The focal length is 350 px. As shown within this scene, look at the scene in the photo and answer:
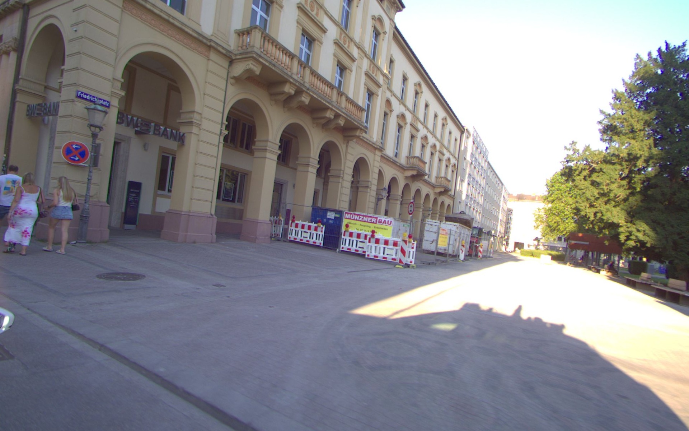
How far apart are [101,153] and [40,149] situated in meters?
4.31

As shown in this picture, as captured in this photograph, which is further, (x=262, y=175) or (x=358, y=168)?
(x=358, y=168)

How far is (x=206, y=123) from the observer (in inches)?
511

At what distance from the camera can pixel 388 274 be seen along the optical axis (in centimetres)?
1109

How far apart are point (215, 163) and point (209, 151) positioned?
0.49 m

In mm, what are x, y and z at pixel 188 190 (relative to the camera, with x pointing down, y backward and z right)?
(-1207, -12739, -5677)

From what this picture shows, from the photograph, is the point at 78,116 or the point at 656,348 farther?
the point at 78,116

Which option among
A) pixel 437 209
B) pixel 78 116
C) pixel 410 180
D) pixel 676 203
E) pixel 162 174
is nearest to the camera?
pixel 78 116

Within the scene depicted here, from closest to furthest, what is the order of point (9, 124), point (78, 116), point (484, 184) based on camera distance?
point (78, 116) → point (9, 124) → point (484, 184)

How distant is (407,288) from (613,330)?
13.5 ft

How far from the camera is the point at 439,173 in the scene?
138 feet

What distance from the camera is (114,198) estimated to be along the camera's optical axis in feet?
47.7

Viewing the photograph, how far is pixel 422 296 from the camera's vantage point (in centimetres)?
791

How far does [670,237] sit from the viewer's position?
756 inches

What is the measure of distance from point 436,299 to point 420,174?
27.0m

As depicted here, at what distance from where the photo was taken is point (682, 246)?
1969 cm

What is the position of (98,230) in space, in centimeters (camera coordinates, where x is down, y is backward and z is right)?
(14, -1014, -709)

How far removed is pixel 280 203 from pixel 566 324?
62.6ft

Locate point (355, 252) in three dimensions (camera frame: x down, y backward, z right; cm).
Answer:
(132, -1776, 48)

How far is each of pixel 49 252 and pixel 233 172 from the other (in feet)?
47.6

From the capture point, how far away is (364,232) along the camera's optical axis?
16.2 metres

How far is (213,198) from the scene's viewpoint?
13692 mm

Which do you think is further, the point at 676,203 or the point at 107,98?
the point at 676,203
